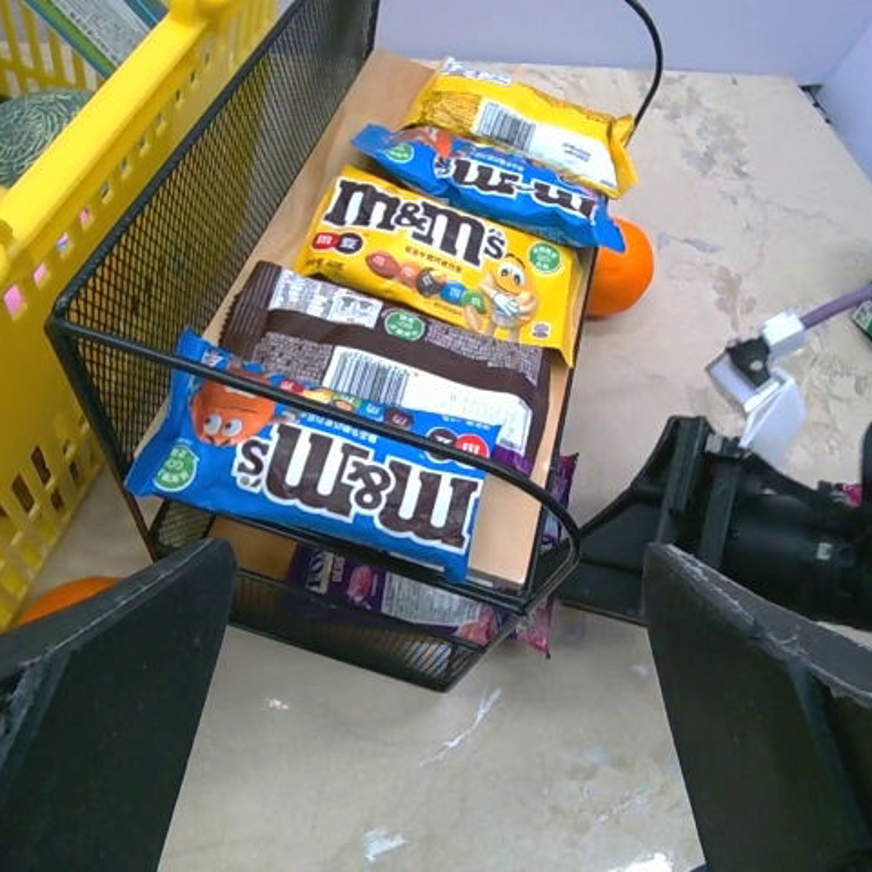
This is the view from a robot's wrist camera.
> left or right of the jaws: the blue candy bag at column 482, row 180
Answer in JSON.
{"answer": "right"}
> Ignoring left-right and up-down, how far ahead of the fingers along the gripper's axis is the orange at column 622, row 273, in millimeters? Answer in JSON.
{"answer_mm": 356}
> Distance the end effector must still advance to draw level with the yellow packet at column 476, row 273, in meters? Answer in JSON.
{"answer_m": 0.183}
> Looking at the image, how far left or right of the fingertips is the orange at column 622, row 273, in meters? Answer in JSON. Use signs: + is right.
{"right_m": 0.119}
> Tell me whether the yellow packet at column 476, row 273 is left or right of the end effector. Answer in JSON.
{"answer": "right"}
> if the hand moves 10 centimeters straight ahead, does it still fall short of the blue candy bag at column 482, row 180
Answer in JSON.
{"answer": true}
